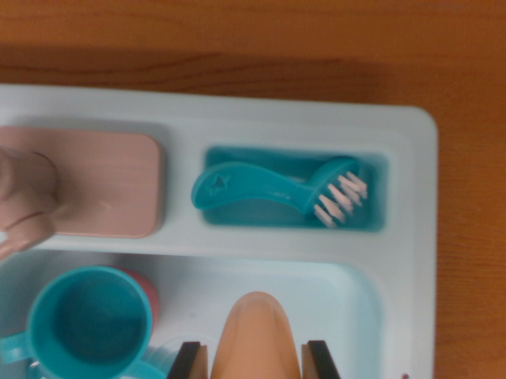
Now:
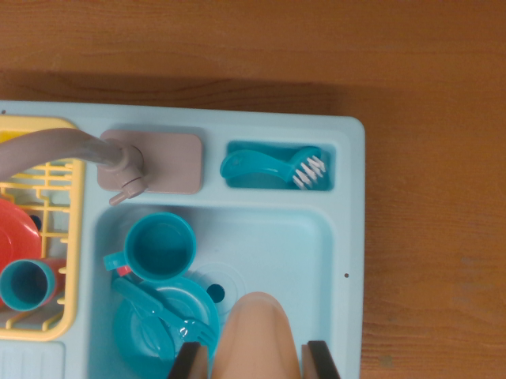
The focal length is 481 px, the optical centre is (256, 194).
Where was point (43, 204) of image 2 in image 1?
out of view
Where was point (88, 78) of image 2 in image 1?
[10, 51]
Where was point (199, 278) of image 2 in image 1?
[164, 359]
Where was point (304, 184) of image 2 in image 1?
[333, 219]
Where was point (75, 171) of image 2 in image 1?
out of view
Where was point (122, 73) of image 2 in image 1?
[59, 44]
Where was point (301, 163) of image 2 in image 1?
[329, 185]
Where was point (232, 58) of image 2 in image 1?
[221, 22]
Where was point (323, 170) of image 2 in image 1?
[364, 196]
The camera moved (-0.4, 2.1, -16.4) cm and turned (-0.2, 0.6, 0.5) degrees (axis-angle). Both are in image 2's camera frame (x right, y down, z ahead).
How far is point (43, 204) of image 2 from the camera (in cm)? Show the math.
Match in image 1: out of view, so can't triangulate
Depth: about 46.8 cm
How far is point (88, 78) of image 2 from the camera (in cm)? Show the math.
Match in image 1: (10, 51)
Lens distortion: small
Without the rotation = (10, 51) rotated by (0.2, -0.6, -0.5) degrees = (2, 51)
Shift in x = 2 - 88 = -86 px
Pixels from centre = 2 - 256 = -254 px
Depth = (focal length * move right - pixels from centre * move ahead) / shift = (481 * (-0.4) - (-254) * (-16.4)) / (-86) = (-192.4 - 4165.6) / (-86) = -4358 / (-86) = 50.7 cm
